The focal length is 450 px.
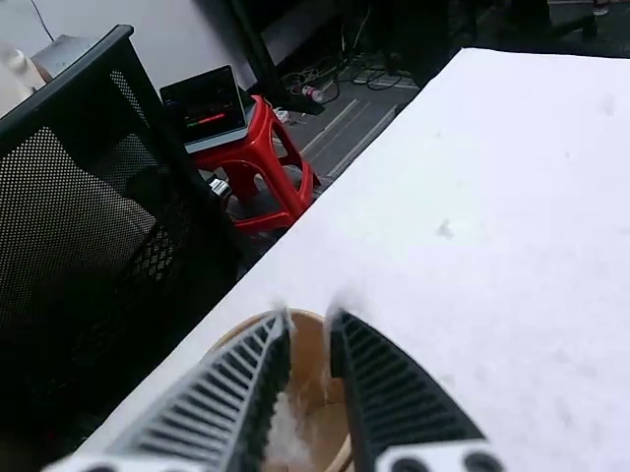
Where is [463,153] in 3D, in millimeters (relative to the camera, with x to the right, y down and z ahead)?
(145, -70, 412)

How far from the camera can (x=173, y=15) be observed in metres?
1.550

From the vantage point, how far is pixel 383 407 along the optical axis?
8.8 centimetres

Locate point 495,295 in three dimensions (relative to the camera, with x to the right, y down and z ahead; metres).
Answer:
(0.138, 0.047, 0.325)

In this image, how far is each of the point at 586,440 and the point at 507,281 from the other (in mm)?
110

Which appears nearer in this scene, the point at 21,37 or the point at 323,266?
the point at 323,266

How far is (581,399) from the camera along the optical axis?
271 millimetres

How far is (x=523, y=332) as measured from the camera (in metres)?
0.304

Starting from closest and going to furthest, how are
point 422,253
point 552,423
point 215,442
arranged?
point 215,442
point 552,423
point 422,253

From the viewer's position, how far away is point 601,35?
4.245ft

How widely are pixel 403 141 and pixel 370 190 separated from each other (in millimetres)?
67

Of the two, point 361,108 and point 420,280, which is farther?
point 361,108

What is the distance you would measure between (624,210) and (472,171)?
0.382 feet

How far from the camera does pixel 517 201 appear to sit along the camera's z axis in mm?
365

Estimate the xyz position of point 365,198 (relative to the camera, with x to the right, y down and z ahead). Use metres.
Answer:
(0.057, -0.030, 0.417)

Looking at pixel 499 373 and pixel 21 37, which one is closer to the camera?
pixel 499 373

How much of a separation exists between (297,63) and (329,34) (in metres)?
0.215

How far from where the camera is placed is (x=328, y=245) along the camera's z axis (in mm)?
399

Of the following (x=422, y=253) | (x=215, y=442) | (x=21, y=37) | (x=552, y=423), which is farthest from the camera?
(x=21, y=37)

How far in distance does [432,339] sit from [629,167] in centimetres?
21.0

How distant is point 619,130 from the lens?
374 mm

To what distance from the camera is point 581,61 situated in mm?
432

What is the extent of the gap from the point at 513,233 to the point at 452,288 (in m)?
0.066
